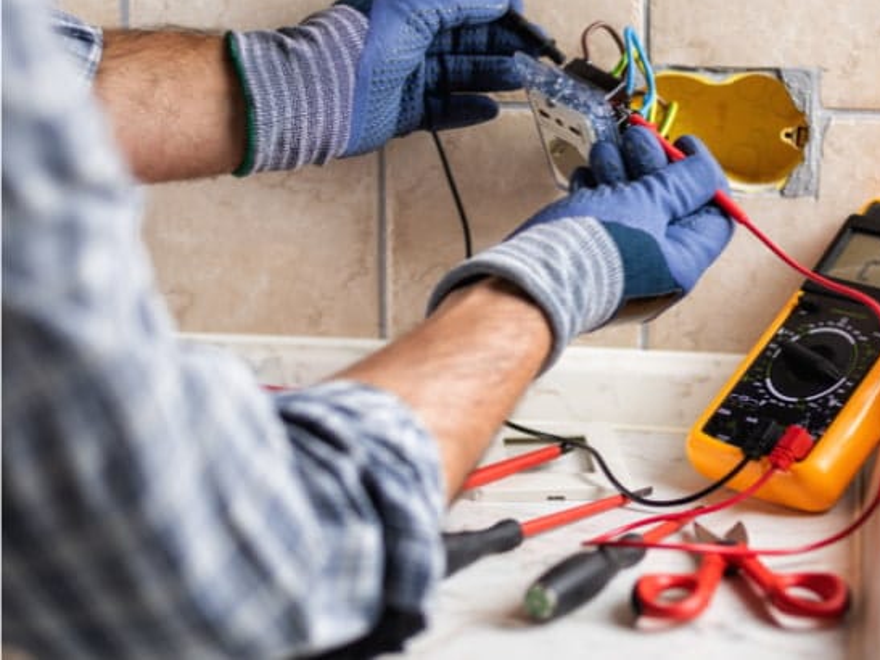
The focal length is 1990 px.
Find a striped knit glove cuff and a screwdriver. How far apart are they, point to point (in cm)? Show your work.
Striped knit glove cuff: pixel (554, 274), depth ≈ 101.9 cm
Screwdriver: pixel (518, 532), depth ≈ 105.7 cm
Gap in the image plane ≈ 13.9 cm
Depth gap = 105.7 - 101.9 = 3.8 cm
Straight-line distance = √(gap in the image plane² + depth gap²) = √(13.9² + 3.8²) = 14.4 cm
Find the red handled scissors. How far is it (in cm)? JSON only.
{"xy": [718, 565], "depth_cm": 102.5}
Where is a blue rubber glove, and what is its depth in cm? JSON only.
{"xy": [375, 68], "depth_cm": 122.8}
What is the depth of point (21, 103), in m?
0.734
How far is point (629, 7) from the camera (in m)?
1.268
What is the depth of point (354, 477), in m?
0.847
